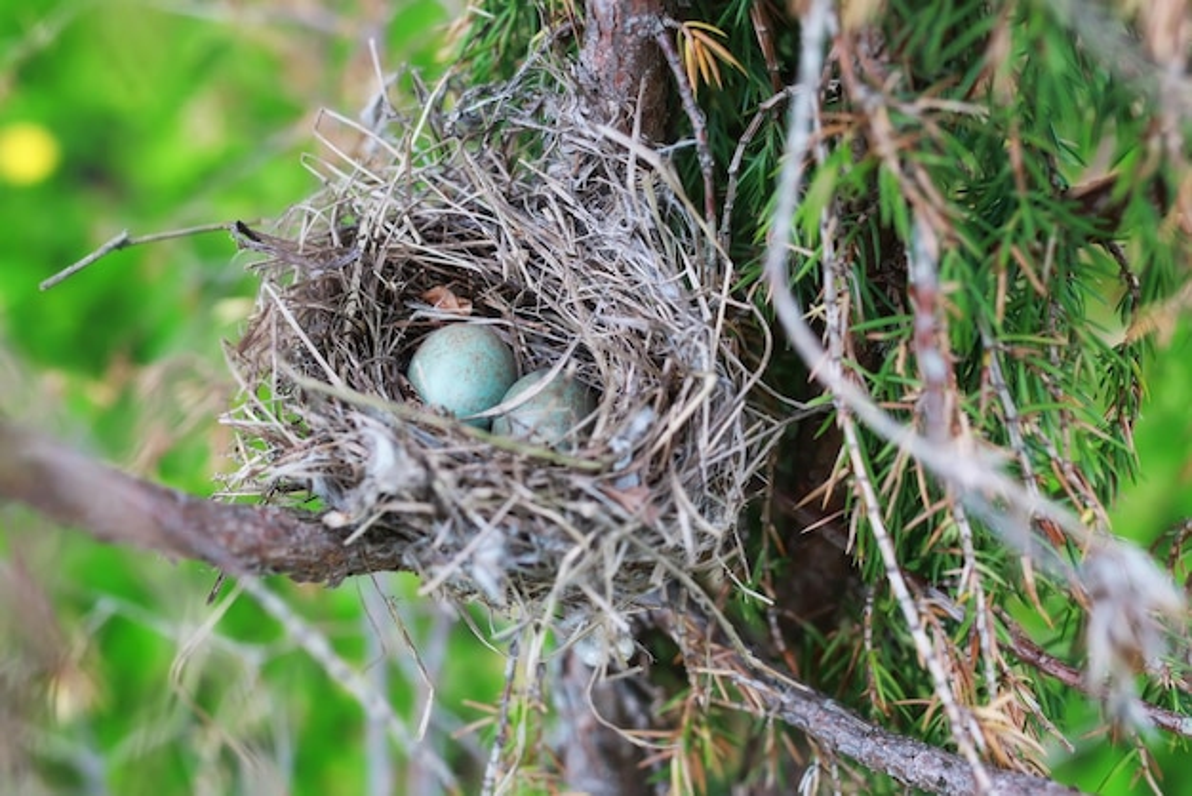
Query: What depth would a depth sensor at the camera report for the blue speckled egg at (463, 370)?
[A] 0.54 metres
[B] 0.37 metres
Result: [B] 0.37 metres
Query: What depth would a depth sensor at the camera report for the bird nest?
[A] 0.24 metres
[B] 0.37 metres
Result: [B] 0.37 metres
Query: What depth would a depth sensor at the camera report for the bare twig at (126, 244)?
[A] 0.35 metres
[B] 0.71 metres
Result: [A] 0.35 metres
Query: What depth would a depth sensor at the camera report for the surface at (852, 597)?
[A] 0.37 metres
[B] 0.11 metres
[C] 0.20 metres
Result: [A] 0.37 metres
